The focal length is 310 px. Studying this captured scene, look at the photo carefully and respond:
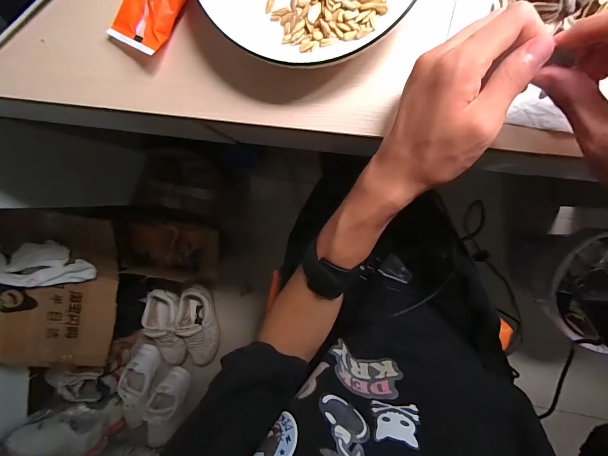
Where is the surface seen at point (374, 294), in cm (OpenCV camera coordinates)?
(9.3, 8.8, 41.3)

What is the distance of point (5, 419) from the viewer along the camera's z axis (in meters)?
0.949

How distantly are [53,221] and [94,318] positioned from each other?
0.286 m

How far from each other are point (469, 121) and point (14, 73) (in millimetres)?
391

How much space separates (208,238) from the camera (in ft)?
2.846

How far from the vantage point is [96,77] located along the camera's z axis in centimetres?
28.4

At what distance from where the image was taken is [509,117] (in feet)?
0.815

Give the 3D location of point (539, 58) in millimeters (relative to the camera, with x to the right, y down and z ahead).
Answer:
(139, -100, 185)

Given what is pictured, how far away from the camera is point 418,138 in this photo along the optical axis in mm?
207

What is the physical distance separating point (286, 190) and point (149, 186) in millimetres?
409

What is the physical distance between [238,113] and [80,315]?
0.891m

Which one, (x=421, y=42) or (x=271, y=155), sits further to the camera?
(x=271, y=155)

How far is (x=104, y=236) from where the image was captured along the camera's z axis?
0.840m

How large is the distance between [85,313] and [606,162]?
3.577 feet

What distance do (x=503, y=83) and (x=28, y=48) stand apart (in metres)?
0.383

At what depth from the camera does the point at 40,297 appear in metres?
0.835

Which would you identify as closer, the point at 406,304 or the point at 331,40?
the point at 331,40

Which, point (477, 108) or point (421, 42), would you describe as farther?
point (421, 42)

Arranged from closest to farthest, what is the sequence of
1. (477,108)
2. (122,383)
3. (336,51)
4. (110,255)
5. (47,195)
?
1. (477,108)
2. (336,51)
3. (47,195)
4. (110,255)
5. (122,383)

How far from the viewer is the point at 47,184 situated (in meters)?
0.673

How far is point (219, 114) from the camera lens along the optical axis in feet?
0.909

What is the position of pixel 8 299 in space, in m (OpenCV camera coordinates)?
(-0.749, 0.181, 0.795)

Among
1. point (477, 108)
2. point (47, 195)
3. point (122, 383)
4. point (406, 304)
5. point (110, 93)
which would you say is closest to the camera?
point (477, 108)
